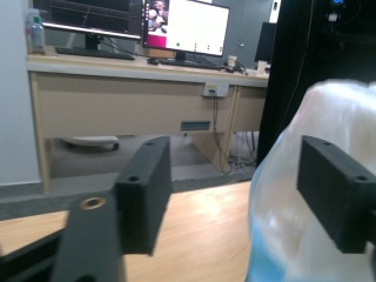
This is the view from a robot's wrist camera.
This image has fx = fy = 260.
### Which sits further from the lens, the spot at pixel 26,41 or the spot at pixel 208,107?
the spot at pixel 208,107

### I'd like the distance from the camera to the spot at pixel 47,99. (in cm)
about 131.9 cm

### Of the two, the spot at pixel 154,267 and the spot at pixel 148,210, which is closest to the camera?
the spot at pixel 148,210

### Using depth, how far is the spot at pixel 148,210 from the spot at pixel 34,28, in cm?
about 144.2 cm

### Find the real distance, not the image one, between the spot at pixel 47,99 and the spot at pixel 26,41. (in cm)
about 26.9 cm

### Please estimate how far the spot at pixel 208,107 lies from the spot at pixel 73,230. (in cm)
about 162.7 cm

